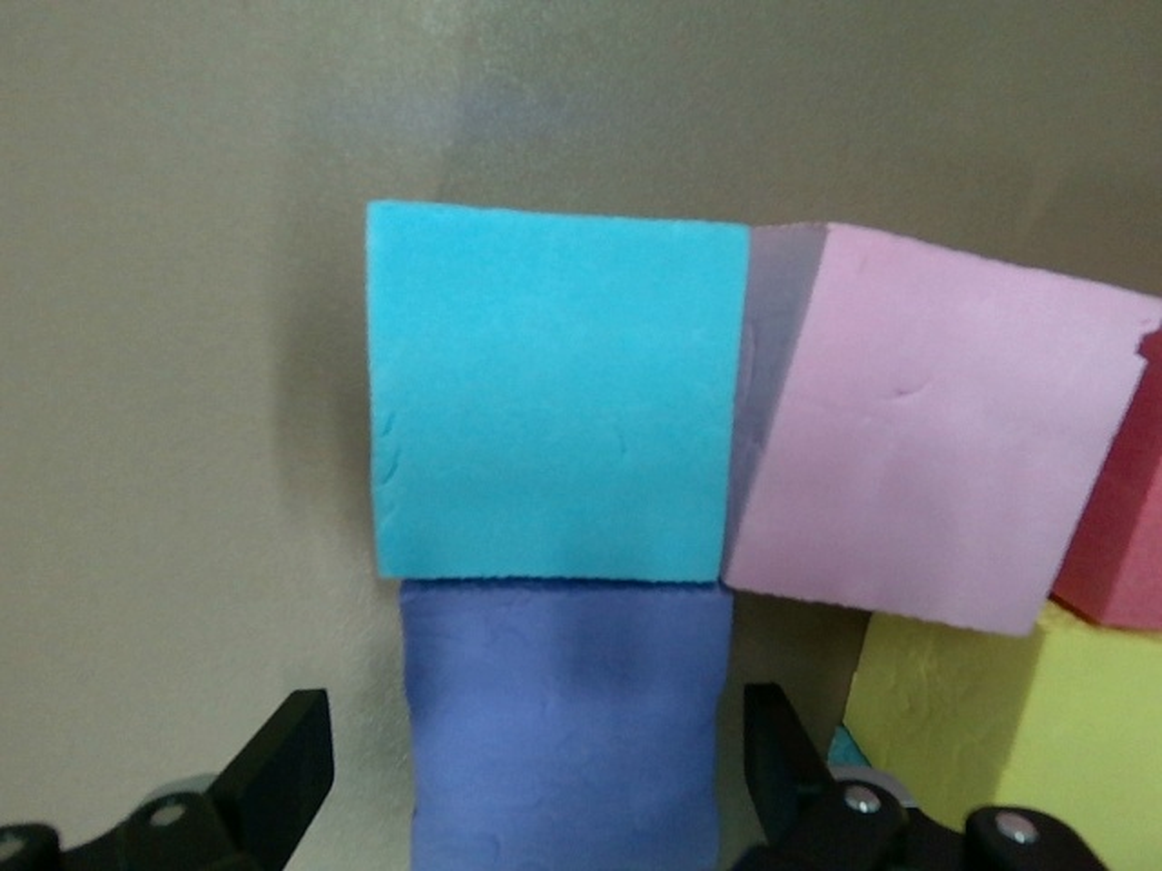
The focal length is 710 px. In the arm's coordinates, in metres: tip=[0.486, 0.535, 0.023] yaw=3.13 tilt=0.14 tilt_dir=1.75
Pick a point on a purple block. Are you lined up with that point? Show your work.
Purple block: at (567, 728)
Spot straight below the gripper: (539, 693)
Offset right in the image: about 0.007 m
Offset up in the image: about 0.021 m (as if seen from straight overhead; perspective puts the point's pixel below the landing spot)
Image right, in the arm's axes = (cos(yaw), sin(yaw)) = (cos(3.13), sin(3.13)) = (-1.000, 0.012)
Image up, in the arm's axes = (-sin(yaw), cos(yaw)) = (-0.012, -1.000)
Move = offset right * image right + offset up * image up = 0.007 * (-1.000, 0.012) + 0.021 * (-0.012, -1.000) = (-0.007, -0.021) m
Target = tip + move = (0.486, 0.535) + (-0.007, -0.021) = (0.479, 0.514) m
Length of the move = sqrt((-0.007)^2 + (-0.021)^2) = 0.022 m
Lined up (within 0.02 m)? 0.022 >= 0.02, so no
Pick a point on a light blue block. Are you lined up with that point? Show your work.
Light blue block: at (554, 391)
Spot straight below the gripper: (539, 693)
Offset right in the image: about 0.006 m
Offset up in the image: about 0.079 m
Image right, in the arm's axes = (cos(yaw), sin(yaw)) = (cos(3.13), sin(3.13)) = (-1.000, 0.012)
Image up, in the arm's axes = (-sin(yaw), cos(yaw)) = (-0.012, -1.000)
Move = offset right * image right + offset up * image up = 0.006 * (-1.000, 0.012) + 0.079 * (-0.012, -1.000) = (-0.007, -0.079) m
Target = tip + move = (0.486, 0.535) + (-0.007, -0.079) = (0.479, 0.456) m
Length of the move = sqrt((-0.007)^2 + (-0.079)^2) = 0.079 m
Lined up (within 0.02 m)? 0.079 >= 0.02, so no
